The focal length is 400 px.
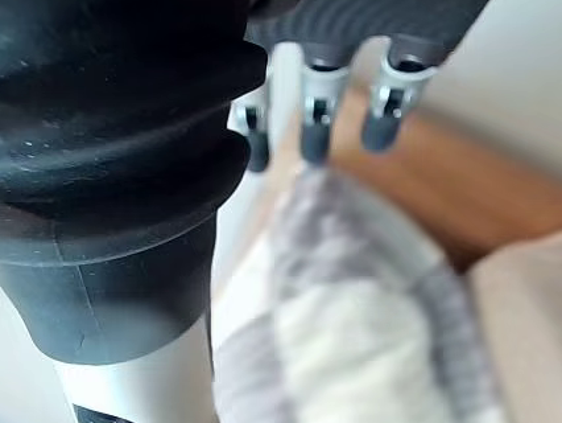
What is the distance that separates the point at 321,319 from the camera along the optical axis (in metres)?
0.306

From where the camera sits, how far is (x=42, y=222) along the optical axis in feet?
0.183

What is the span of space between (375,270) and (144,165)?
0.304 m

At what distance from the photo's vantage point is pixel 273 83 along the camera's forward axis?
0.413 m

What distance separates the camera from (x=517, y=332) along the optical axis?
0.972 feet

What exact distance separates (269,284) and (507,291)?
0.189 meters

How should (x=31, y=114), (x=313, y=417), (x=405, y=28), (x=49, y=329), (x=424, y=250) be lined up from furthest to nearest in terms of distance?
(x=424, y=250)
(x=313, y=417)
(x=405, y=28)
(x=49, y=329)
(x=31, y=114)

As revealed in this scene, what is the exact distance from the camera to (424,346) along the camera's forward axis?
304mm

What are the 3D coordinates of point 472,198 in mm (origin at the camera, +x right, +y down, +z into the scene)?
(176, -12, 376)

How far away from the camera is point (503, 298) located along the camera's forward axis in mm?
327

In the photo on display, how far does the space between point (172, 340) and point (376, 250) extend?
0.975 feet

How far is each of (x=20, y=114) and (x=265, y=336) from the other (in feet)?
0.951

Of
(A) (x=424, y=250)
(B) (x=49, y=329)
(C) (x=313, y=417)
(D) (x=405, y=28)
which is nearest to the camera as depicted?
(B) (x=49, y=329)

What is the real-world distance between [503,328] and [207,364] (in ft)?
0.930

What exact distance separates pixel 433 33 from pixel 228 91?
59 mm

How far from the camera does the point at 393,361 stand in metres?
0.288

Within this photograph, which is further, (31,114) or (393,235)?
(393,235)

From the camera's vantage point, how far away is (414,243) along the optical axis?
0.374m

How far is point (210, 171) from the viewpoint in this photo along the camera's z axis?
6.6 centimetres

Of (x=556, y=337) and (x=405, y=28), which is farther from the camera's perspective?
(x=556, y=337)

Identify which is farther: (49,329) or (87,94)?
(49,329)

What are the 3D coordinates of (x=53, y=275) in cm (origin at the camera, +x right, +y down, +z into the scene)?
(-3.7, 1.0, 6.3)

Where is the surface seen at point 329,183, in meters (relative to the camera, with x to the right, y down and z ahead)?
(0.046, -0.028, 0.387)
